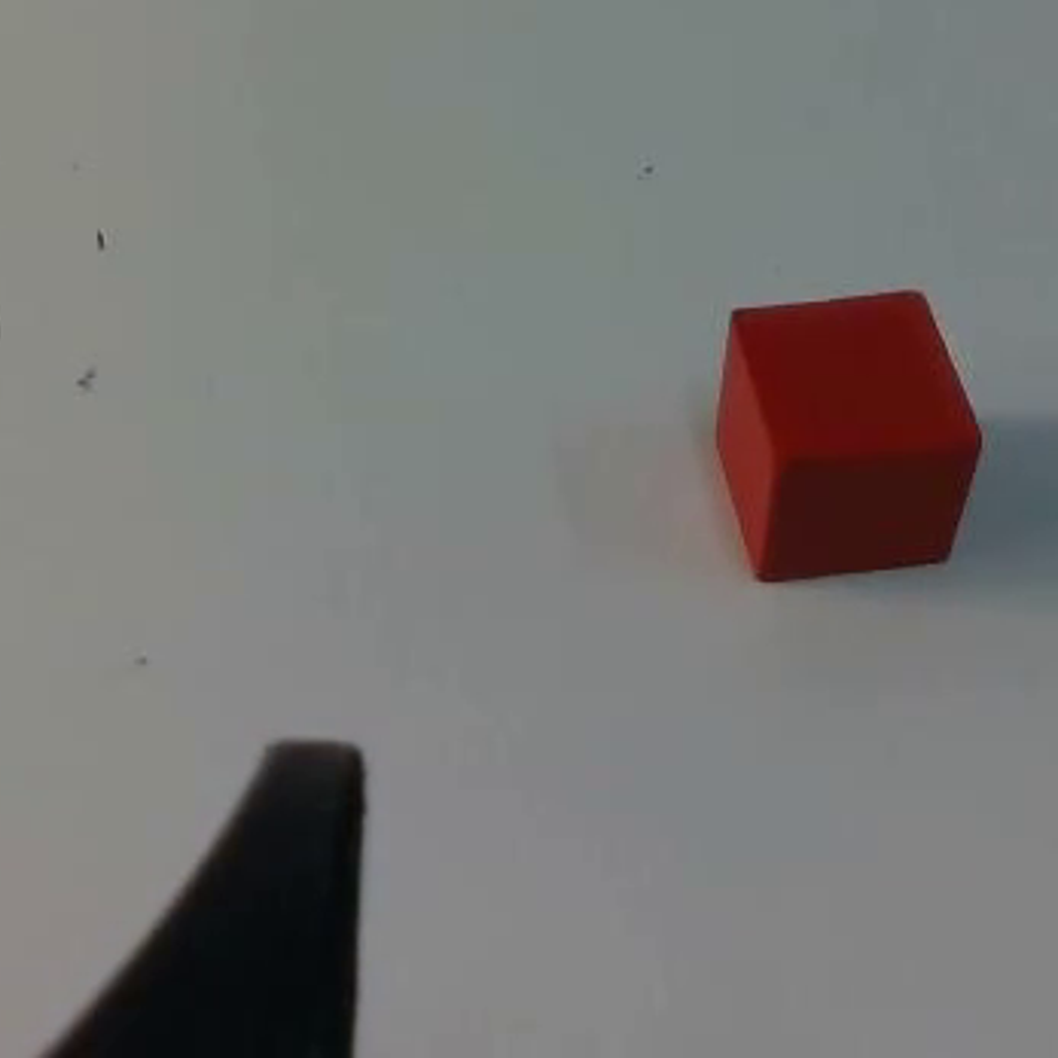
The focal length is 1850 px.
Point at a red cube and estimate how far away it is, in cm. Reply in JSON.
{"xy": [852, 434], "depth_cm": 42.8}
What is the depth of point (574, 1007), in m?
0.40
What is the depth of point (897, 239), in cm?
54.1
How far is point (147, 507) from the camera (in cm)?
48.5
